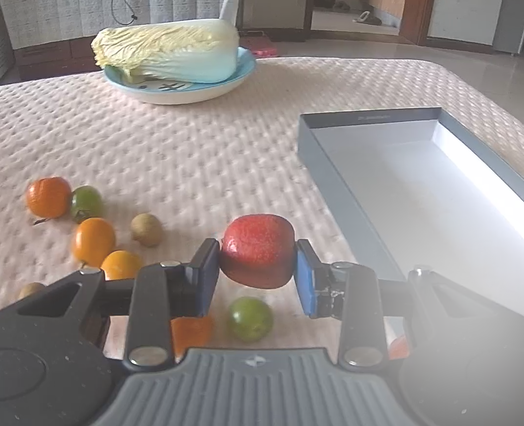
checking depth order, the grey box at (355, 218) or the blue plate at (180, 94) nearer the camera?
the grey box
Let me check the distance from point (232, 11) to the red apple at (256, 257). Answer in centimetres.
169.7 cm
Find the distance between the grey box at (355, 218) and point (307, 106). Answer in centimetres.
23.0 cm
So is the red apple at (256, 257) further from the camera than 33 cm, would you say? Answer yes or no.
no
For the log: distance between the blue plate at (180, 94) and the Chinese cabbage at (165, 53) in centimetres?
7.2 cm
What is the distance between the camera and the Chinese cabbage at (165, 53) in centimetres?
39.8 cm
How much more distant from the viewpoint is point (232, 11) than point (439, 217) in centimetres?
124.4 cm
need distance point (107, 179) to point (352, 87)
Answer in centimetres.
35.2 cm
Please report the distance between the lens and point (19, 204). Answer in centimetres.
26.9 cm
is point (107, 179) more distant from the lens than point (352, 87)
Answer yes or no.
no
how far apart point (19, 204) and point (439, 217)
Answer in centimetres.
36.1 cm
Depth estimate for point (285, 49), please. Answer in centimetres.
196.3 cm
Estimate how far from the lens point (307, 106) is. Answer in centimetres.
42.5 cm
